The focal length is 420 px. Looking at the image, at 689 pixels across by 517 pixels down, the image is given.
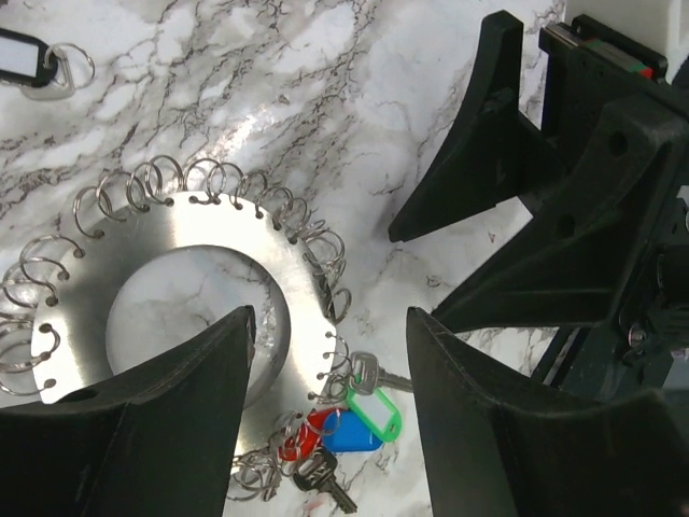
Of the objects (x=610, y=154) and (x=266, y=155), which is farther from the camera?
(x=266, y=155)

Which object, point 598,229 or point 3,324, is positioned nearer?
point 598,229

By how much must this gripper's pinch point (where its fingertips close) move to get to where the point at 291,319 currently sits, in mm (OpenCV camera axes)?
(-24, 11, 80)

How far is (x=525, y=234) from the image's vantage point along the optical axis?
6.42 inches

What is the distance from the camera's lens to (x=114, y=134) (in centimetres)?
19.7

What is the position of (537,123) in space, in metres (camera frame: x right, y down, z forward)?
(0.163, -0.120, 0.359)

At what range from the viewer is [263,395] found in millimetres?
220

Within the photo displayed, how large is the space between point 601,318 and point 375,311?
0.12m

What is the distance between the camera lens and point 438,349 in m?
0.10

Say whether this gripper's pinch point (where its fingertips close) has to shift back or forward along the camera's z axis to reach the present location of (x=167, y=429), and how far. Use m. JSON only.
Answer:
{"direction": "back", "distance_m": 0.072}

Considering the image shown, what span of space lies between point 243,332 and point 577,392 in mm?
345

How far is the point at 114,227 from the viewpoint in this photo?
0.639ft

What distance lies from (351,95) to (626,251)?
7.17 inches

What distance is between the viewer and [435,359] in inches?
3.91

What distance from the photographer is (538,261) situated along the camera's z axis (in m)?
0.16

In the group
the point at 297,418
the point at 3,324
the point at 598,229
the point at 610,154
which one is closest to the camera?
the point at 610,154

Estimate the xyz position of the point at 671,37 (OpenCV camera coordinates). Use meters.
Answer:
(0.103, -0.072, 0.133)

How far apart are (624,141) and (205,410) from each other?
0.459 ft

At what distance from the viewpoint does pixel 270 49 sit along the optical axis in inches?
9.45

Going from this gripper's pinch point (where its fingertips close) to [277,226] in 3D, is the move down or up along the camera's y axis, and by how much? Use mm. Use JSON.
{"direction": "up", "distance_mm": 39}

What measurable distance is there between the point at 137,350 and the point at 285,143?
0.13 m

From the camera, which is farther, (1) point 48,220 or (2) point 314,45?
(2) point 314,45

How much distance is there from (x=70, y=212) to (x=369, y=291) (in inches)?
6.41

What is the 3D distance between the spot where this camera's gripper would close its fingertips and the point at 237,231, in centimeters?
9.5

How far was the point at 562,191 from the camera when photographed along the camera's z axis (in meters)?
0.15

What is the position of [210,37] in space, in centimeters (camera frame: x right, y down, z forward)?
(-7.3, -12.1, 22.3)

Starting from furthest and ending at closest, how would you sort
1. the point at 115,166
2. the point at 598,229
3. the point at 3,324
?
the point at 115,166, the point at 3,324, the point at 598,229
